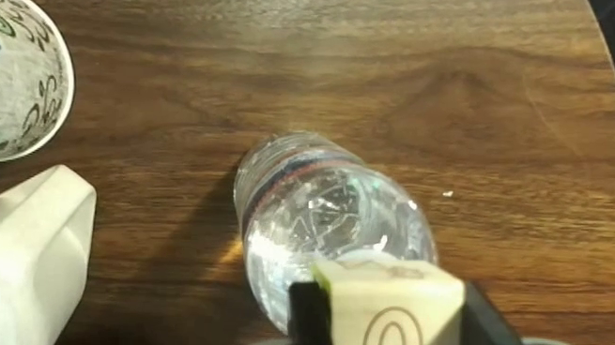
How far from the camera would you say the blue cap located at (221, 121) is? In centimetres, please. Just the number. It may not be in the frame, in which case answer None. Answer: None
What distance separates the point at (432, 172) from the camera? In centimetres, please. Just the number. Answer: 39.0
